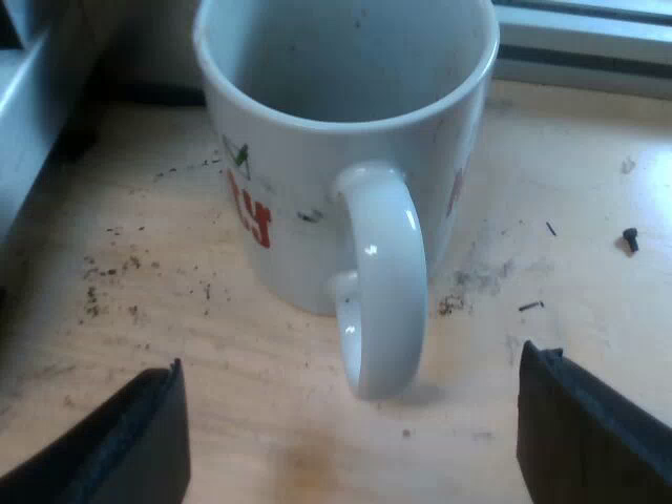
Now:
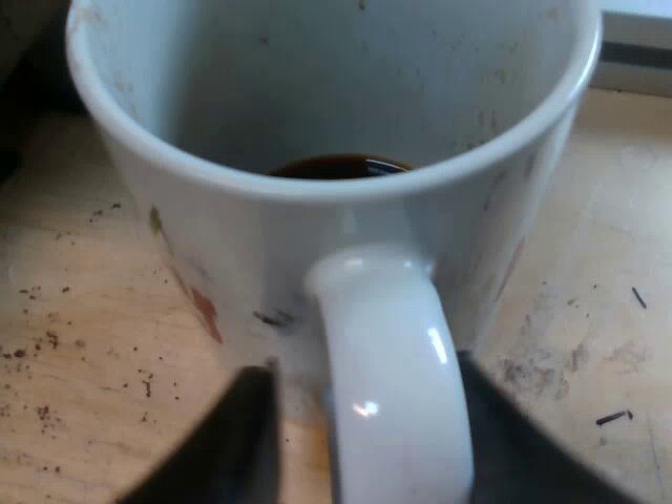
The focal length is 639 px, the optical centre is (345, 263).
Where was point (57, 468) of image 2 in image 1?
[147, 345]
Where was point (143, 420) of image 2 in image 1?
[205, 314]
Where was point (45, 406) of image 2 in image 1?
[134, 306]
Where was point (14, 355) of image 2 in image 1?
[107, 273]
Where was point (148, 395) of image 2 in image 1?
[208, 297]
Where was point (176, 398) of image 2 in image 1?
[228, 299]
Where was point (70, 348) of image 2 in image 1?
[149, 268]
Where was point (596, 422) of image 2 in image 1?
[519, 309]
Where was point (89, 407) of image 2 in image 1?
[167, 306]
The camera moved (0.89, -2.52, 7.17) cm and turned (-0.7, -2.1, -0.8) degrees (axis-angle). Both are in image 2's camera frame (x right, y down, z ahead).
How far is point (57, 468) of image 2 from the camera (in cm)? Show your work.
Match in image 1: (147, 345)
Lens distortion: small
With the camera's turn undone = (147, 345) rotated by (0.7, 2.1, 0.8) degrees = (172, 334)
Parallax in y = 334 - 468 = -134 px
Pixels from centre = 334 - 263 = 71 px
Depth = (focal length × move down - pixels from centre × move ahead) / parallax = (639 × (-2.52) - 71 × 7.17) / (-134) = (-1610.28 - 509.07) / (-134) = -2119.35 / (-134) = 15.8 cm
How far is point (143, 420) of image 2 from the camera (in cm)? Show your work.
Match in image 1: (205, 314)
Lens distortion: small
With the camera's turn undone = (205, 314) rotated by (0.7, 2.1, 0.8) degrees = (229, 304)
Parallax in y = 304 - 420 = -116 px
Pixels from centre = 304 - 263 = 41 px
Depth = (focal length × move down - pixels from centre × move ahead) / parallax = (639 × (-2.52) - 41 × 7.17) / (-116) = (-1610.28 - 293.97) / (-116) = -1904.25 / (-116) = 16.4 cm
